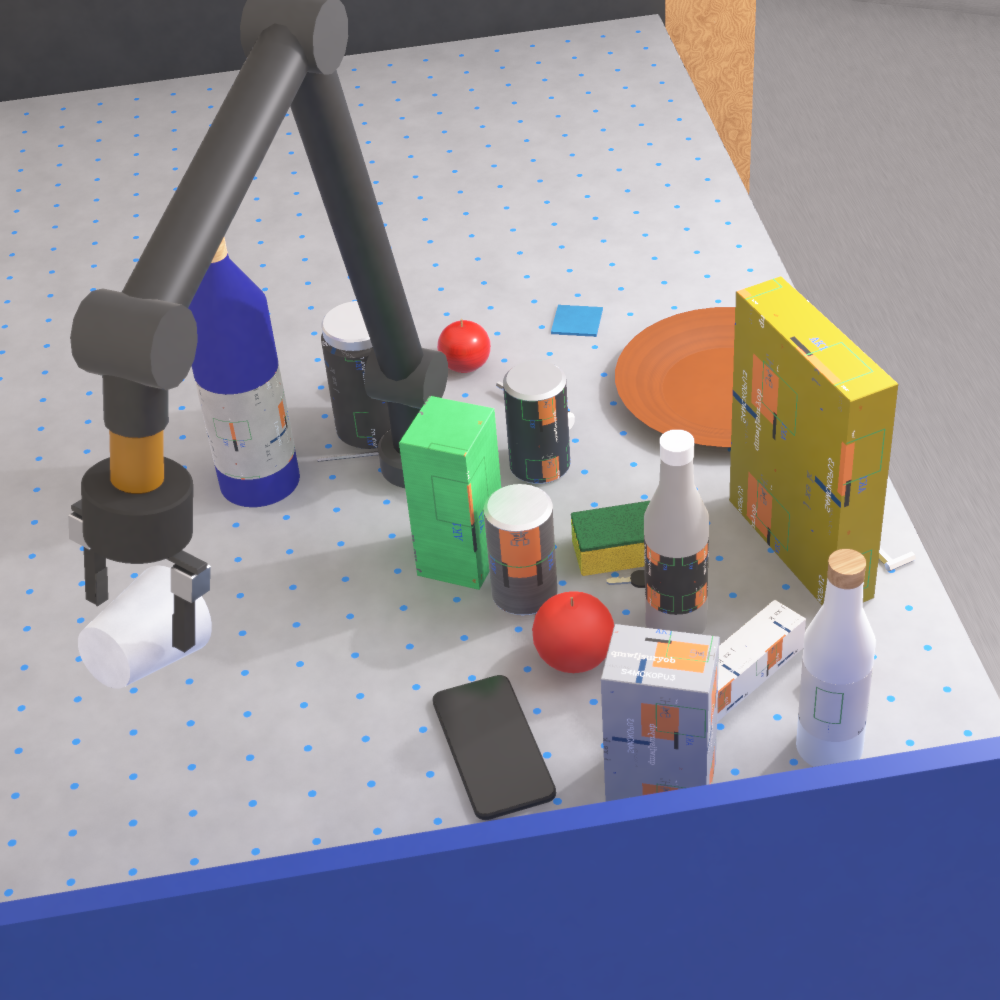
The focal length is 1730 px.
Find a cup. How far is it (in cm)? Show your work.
Position in the image: (138, 632)
Endpoints: (113, 600), (172, 662)
Span in pixels = √((172 − 113)² + (662 − 600)²) = 86 px
True span ≈ 6.9 cm
Depth = focal length × true span / span in pixels = 1730 × 6.9 / 86 = 138.8 cm
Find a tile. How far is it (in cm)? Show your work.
Position in the image: (577, 320)
Endpoints: (554, 319), (599, 321)
Span in pixels = √((599 − 554)² + (321 − 319)²) = 45 px
True span ≈ 5.4 cm
Depth = focal length × true span / span in pixels = 1730 × 5.4 / 45 = 207.6 cm
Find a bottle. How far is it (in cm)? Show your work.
Position in the image: (836, 668)
Endpoints: (803, 655), (873, 661)
Span in pixels = √((873 − 803)² + (661 − 655)²) = 70 px
True span ≈ 5.8 cm
Depth = focal length × true span / span in pixels = 1730 × 5.8 / 70 = 143.3 cm
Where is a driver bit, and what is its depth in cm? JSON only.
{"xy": [347, 456], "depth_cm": 190.1}
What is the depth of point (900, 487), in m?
2.86
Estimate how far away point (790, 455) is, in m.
1.64
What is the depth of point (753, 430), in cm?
169.9
